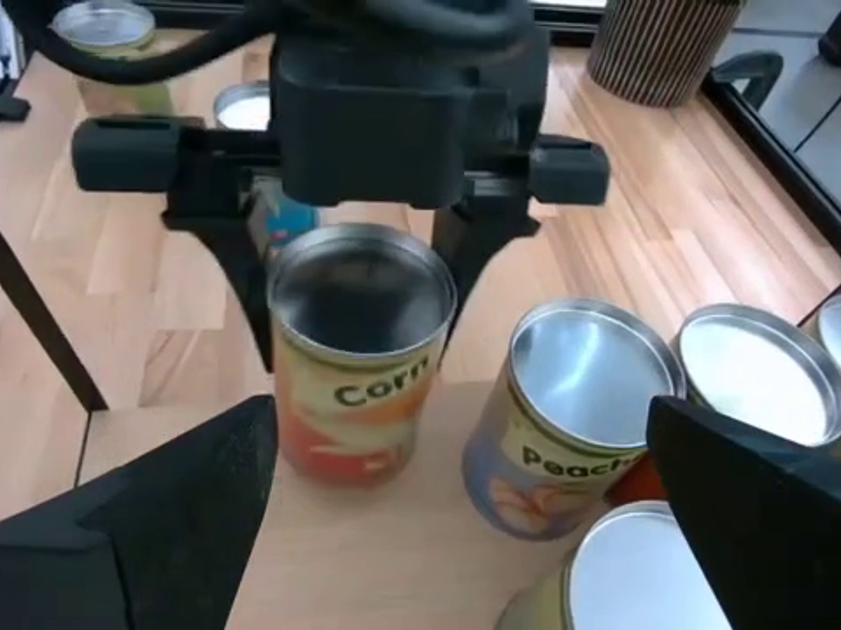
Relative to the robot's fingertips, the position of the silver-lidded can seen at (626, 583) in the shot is lower.
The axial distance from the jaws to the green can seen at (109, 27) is 363 mm.
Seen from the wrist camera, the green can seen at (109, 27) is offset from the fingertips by 236 mm to the left.
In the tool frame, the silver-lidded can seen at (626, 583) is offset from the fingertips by 51 mm to the right, 76 mm down and 33 mm forward.
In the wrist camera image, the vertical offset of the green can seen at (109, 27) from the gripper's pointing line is 111 mm up.
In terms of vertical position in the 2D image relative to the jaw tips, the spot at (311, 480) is further down.
